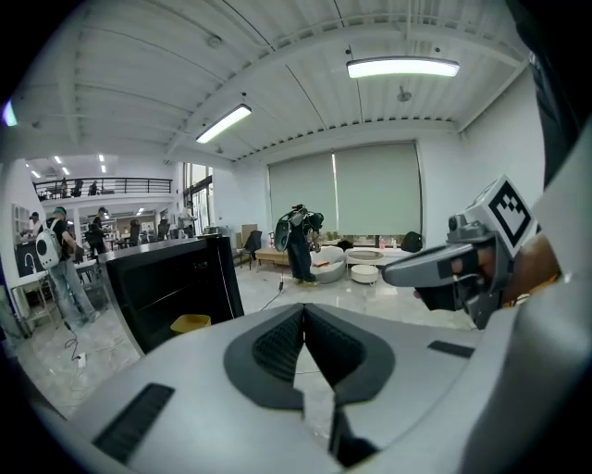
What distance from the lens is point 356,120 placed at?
2112 millimetres

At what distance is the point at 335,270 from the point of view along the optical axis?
2.265 metres

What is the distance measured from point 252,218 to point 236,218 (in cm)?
59.4

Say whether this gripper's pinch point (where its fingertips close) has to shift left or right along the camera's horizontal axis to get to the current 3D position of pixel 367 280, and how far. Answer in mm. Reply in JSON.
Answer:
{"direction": "right", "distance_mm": 1101}

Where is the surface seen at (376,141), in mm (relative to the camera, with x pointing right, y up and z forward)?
(1652, 2005, 2383)

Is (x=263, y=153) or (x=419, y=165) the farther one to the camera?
(x=263, y=153)

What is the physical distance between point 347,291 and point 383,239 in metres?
1.512

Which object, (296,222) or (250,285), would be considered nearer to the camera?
(296,222)

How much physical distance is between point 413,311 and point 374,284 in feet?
2.631

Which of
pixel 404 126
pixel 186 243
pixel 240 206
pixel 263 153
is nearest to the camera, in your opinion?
pixel 186 243

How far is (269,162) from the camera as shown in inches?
137.98

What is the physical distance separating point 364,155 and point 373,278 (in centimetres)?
246.8

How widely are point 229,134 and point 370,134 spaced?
9.244 ft

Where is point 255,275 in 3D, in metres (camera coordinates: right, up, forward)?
(-0.871, -0.802, 2.740)

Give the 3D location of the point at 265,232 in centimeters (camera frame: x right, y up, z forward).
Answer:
(-85.0, 9.1, 360.9)

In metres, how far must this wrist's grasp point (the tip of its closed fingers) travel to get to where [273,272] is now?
2.887

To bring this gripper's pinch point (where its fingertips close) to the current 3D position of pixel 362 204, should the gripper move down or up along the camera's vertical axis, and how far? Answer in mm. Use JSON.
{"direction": "up", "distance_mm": 734}

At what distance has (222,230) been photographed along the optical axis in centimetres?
379.0

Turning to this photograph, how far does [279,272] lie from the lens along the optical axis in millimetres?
2835

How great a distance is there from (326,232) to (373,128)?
241.3 centimetres

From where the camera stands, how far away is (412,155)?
7.022 ft

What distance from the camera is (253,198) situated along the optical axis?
3.646 meters

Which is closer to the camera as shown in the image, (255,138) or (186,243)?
(186,243)

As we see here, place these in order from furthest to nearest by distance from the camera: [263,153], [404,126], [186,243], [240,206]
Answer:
[240,206] → [263,153] → [404,126] → [186,243]

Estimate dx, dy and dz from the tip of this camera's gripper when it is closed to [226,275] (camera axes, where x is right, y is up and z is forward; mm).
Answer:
(-295, -103, 400)

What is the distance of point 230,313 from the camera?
531 millimetres

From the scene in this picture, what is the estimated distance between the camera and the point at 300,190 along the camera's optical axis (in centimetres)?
329.6
